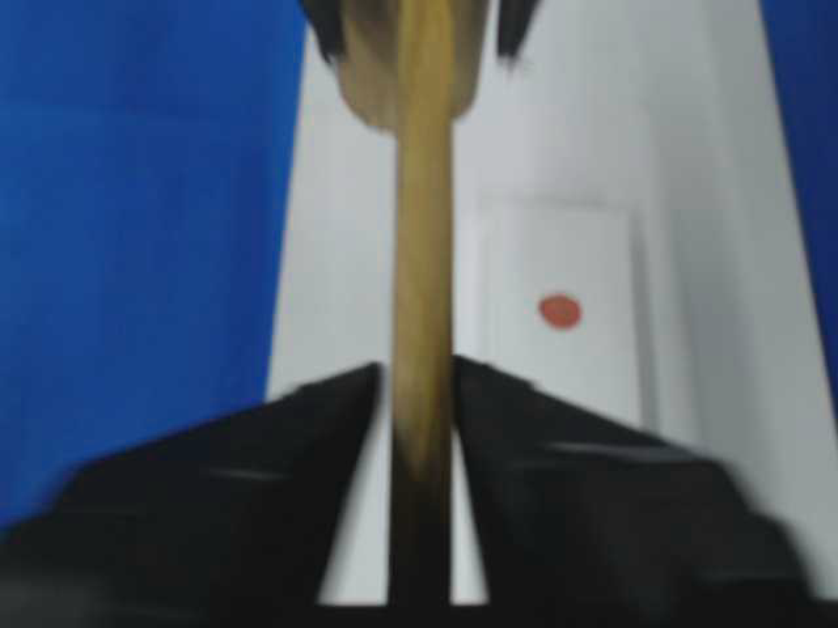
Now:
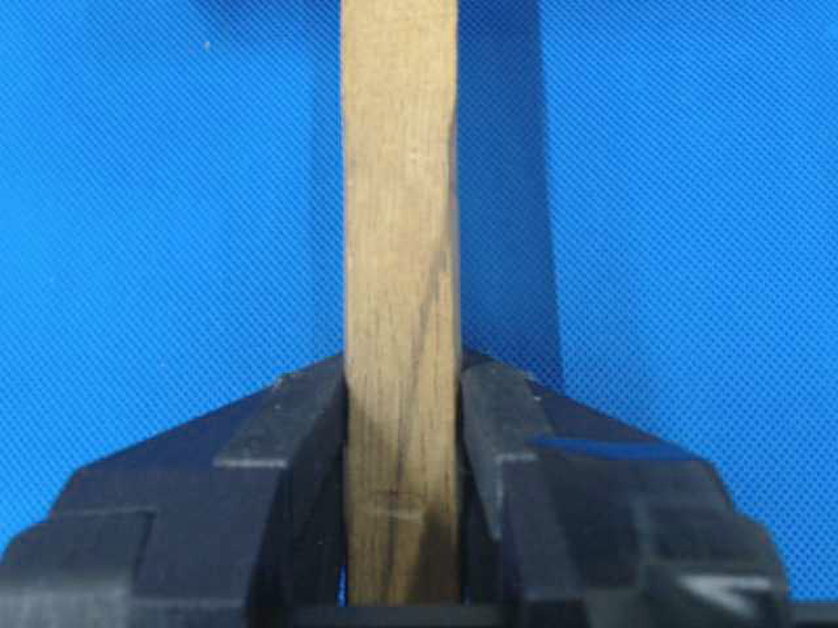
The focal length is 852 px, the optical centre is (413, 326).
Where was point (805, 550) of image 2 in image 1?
out of view
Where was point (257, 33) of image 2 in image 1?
out of view
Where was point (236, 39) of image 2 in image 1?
out of view
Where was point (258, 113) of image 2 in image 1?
out of view
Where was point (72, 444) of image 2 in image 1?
out of view
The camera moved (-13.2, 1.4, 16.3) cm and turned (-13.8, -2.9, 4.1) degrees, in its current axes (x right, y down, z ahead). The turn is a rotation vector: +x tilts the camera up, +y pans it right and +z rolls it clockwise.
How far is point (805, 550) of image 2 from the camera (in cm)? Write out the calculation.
Same point in image 1: out of view, so can't triangulate
Depth: about 14.5 cm
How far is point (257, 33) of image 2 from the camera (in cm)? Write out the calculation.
Same point in image 1: out of view, so can't triangulate
Depth: about 16.2 cm
